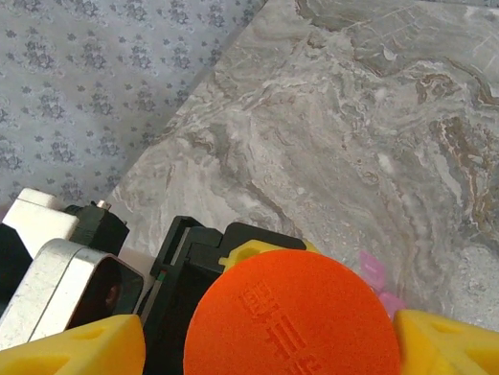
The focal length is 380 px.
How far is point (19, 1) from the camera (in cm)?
56.7
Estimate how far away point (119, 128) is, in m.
0.749
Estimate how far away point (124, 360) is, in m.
0.082
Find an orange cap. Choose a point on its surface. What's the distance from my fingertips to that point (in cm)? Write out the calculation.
Where the fingertips would meet: pixel (267, 330), depth ≈ 9.3 cm
Orange cap: pixel (292, 339), depth ≈ 8.3 cm
Forward = object depth - fingertip depth = 8.3 - 9.3 = -1.0 cm
Right of the fingertips ≈ 0.6 cm
Down from the fingertips ≈ -0.2 cm
Straight-line distance = √(forward² + right² + down²) = √((-1.0)² + 0.6² + (-0.2)²) = 1.2 cm
